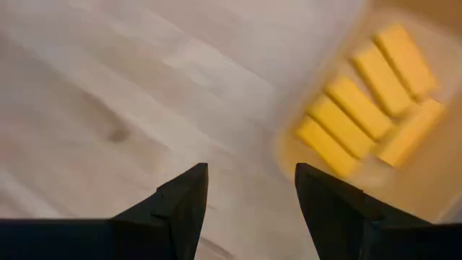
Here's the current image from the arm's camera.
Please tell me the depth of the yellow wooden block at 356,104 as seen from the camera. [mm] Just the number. 246
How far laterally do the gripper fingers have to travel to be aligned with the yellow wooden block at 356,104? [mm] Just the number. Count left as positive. -121
